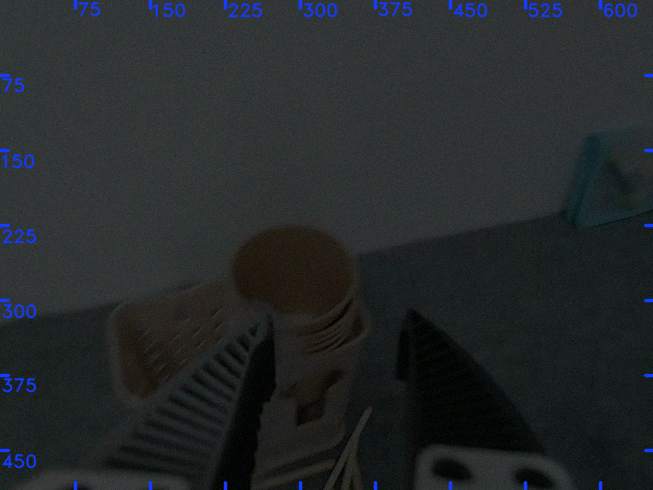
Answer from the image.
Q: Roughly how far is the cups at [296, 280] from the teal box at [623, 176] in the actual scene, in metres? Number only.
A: 0.470
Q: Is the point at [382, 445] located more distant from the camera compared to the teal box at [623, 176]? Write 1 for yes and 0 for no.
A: 0
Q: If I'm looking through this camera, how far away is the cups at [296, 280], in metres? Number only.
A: 0.337
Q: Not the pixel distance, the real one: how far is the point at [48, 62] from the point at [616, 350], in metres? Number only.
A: 0.546
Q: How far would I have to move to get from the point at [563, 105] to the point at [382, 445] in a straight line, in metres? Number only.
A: 0.394
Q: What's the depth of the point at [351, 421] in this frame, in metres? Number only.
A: 0.400
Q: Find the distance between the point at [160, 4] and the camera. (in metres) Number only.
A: 0.343
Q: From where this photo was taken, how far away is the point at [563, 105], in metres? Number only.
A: 0.516
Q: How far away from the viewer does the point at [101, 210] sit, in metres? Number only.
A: 0.435
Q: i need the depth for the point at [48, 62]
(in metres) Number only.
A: 0.345
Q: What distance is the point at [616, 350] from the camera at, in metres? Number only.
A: 0.468
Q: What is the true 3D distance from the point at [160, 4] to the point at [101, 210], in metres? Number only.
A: 0.187
